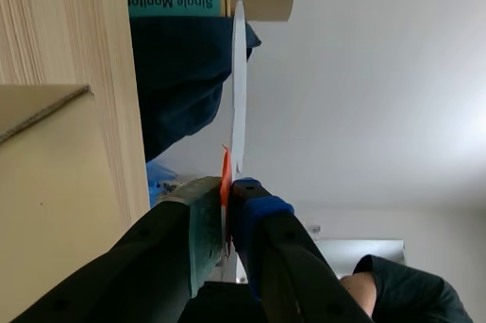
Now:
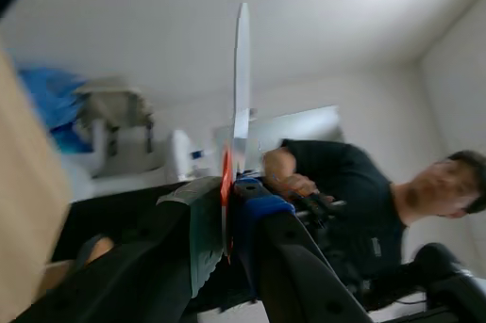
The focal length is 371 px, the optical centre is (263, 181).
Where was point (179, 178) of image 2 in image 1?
[234, 282]
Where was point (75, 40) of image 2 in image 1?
[177, 142]
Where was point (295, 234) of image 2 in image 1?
on the gripper
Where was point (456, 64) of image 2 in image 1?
out of view
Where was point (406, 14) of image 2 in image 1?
out of view
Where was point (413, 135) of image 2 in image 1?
[484, 288]
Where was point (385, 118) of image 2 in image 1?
[454, 264]
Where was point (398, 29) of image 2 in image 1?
[480, 182]
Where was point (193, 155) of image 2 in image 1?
hidden
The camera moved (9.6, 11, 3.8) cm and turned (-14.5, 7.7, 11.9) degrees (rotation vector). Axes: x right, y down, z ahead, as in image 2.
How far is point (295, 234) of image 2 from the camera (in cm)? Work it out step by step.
Same point in image 1: it moves with the camera, so can't triangulate
Estimated depth ≈ 9.1 cm
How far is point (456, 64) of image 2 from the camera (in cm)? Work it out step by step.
Same point in image 1: out of view, so can't triangulate
Estimated depth ≈ 211.1 cm
